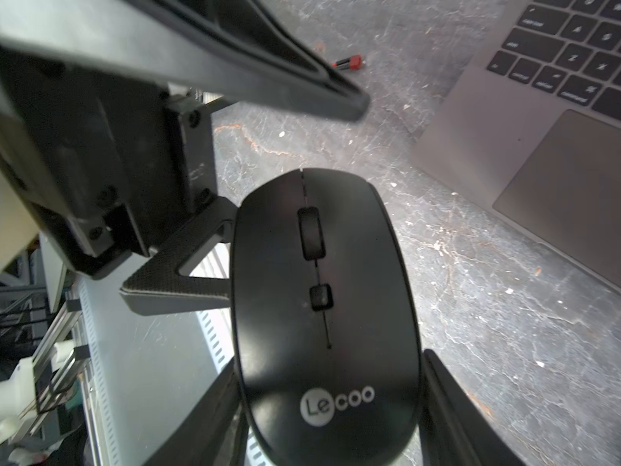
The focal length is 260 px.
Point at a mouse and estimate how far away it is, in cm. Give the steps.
Pixel: (326, 337)
Edge pixels: (232, 325), (415, 311)
Size in pixels = sqrt((415 - 232)^2 + (325 - 311)^2) = 184 px
Physical size ≈ 5.4 cm
Depth = focal length * physical size / size in pixels = 260 * 5.4 / 184 = 7.6 cm
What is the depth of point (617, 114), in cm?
18.8
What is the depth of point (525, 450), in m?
0.20
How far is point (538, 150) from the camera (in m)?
0.21
